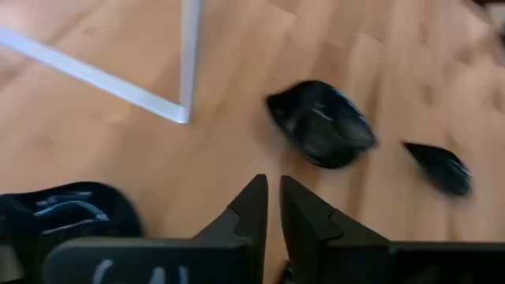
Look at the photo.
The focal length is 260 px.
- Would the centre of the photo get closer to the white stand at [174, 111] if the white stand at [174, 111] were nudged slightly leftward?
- No.
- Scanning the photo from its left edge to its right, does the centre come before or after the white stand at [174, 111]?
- After.
